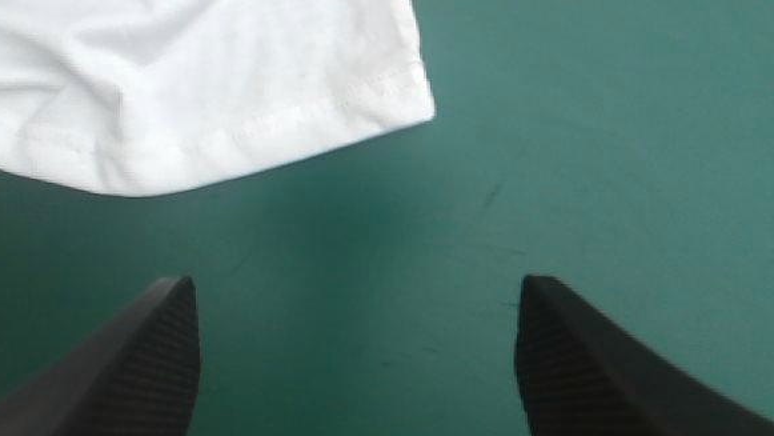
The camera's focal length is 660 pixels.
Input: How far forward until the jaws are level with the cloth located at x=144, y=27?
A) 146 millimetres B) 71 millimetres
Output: A
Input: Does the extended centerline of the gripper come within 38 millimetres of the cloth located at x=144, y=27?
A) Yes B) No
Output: B
